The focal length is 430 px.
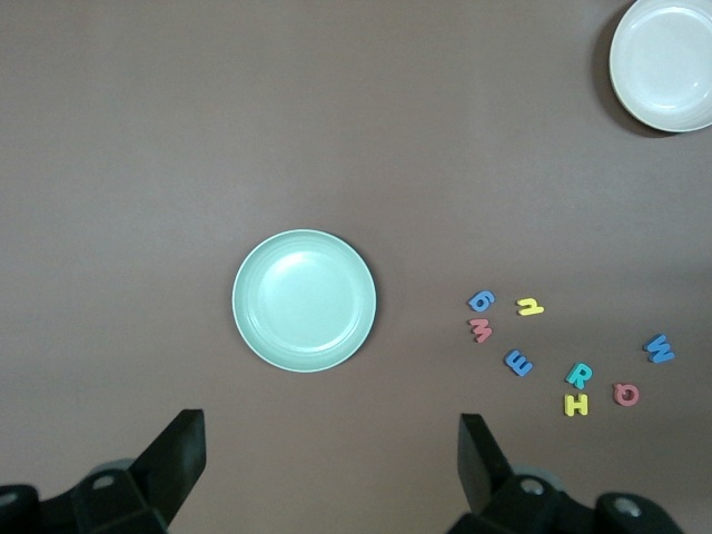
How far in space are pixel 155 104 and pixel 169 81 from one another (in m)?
0.037

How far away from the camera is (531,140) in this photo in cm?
61.2

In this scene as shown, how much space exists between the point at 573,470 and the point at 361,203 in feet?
1.680

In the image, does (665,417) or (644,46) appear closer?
(644,46)

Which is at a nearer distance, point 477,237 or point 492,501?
point 492,501

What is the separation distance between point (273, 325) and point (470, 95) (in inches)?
16.95

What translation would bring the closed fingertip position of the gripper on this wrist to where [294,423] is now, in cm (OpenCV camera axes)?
(-8.6, 16.1, 47.0)

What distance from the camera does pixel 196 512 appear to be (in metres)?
0.641

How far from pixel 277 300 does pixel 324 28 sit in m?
0.388

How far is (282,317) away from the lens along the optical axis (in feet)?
2.032

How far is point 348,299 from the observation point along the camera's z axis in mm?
618

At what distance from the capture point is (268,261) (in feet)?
2.007

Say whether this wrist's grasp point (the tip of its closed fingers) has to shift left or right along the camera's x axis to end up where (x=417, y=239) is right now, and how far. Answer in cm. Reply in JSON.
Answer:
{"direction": "right", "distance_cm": 9.4}

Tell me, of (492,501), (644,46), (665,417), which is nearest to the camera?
(492,501)

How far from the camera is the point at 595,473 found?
0.647 metres

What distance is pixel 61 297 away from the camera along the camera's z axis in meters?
0.617

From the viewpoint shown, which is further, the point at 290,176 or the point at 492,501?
the point at 290,176

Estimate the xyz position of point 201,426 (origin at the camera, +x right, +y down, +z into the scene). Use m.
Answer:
(-0.055, 0.054, 0.150)

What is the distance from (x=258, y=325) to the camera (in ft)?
2.020

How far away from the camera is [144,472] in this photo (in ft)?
0.375

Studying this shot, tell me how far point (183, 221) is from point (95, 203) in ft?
0.420

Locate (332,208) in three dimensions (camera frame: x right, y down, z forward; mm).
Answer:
(-39, -90, 614)

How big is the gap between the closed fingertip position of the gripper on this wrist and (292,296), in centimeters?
46.3

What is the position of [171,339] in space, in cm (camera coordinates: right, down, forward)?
(-27.2, 9.9, 62.3)

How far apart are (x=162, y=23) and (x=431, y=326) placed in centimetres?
56.9

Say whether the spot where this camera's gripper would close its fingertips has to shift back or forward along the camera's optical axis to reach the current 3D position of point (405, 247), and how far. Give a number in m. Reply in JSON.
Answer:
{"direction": "forward", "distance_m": 0.455}

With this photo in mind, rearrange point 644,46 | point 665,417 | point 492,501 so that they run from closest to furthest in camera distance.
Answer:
1. point 492,501
2. point 644,46
3. point 665,417
